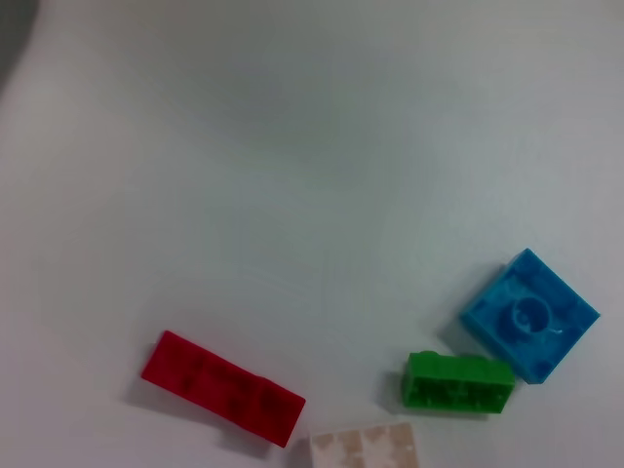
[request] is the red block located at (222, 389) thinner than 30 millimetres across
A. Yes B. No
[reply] A
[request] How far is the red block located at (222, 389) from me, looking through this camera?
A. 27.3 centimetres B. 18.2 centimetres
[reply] B
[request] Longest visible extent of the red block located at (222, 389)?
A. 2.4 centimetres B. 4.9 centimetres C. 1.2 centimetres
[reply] B
